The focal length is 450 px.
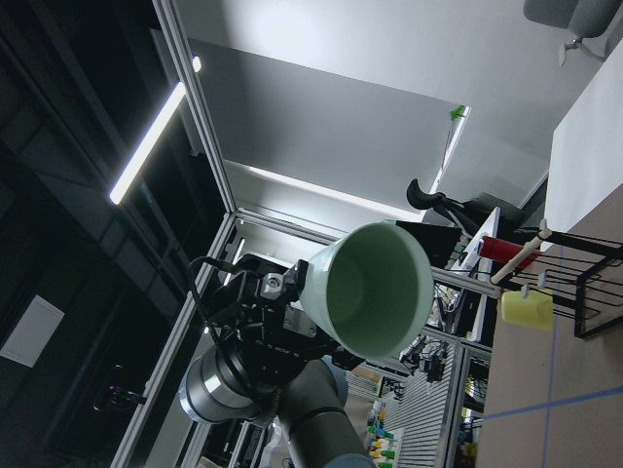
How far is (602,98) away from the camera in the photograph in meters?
1.32

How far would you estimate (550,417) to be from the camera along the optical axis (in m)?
0.89

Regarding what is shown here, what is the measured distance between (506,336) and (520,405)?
252 mm

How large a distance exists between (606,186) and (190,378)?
1132mm

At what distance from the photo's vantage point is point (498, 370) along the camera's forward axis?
1.24 m

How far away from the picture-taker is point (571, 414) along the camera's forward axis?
0.81m

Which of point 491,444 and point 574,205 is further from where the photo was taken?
point 574,205

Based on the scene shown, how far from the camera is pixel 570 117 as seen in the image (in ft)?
5.09

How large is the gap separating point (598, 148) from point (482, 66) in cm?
191.3

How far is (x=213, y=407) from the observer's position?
0.47 meters

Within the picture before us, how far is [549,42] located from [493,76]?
39.2 cm

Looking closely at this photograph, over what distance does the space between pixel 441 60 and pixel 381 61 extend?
1.378 ft

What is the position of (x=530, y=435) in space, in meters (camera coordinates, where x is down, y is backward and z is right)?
(0.429, -0.947, 0.462)

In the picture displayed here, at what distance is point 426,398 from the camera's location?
212.1 cm

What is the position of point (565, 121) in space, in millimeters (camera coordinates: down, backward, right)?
(-396, -1600, 904)

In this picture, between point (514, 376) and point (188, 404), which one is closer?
point (188, 404)

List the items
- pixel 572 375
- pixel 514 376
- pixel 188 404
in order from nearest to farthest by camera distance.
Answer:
pixel 188 404
pixel 572 375
pixel 514 376

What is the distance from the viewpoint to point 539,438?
0.90 meters

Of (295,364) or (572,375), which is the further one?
(572,375)

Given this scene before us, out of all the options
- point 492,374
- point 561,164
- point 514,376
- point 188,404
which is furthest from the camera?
point 561,164

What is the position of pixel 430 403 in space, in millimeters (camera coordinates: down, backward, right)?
(771, -2029, 538)

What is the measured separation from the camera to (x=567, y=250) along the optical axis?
103.0 cm

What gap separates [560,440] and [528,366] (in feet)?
0.81
